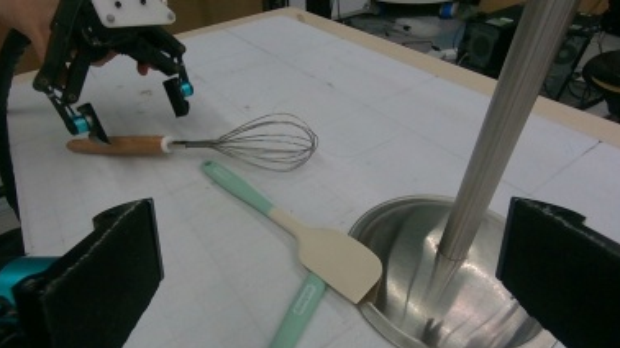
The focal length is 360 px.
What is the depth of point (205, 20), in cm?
188.8
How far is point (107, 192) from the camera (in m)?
0.34
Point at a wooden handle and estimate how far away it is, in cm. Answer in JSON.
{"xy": [135, 145], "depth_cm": 36.0}
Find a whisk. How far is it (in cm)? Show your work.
Position in the image: (276, 150)
Edges: (69, 142), (317, 142)
Size in the image = 317 - 69 = 248 px
Actual size: about 26.9 cm
Depth = focal length * actual size / size in the image = 360 * 26.9 / 248 = 39.0 cm
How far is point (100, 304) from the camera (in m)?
0.06
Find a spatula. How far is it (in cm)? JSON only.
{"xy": [341, 263], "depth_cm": 24.9}
